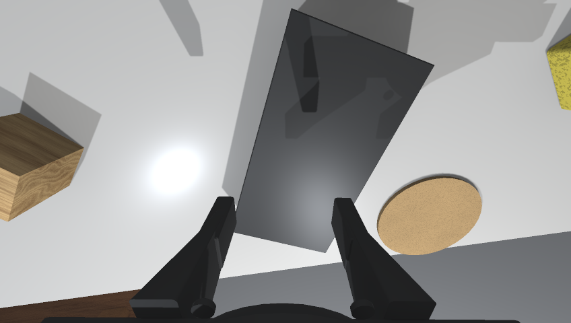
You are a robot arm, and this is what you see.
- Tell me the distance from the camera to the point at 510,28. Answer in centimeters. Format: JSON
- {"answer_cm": 14.5}
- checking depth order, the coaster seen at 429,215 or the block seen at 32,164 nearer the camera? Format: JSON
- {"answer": "block"}
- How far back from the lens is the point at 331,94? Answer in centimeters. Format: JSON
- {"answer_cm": 13.1}
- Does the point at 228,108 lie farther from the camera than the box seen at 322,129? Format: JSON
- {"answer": true}
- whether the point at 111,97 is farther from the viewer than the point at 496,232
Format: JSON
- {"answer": false}
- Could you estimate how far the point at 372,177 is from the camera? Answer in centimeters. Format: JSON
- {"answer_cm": 19.8}
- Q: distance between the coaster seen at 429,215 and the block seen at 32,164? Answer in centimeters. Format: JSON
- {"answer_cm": 33.9}
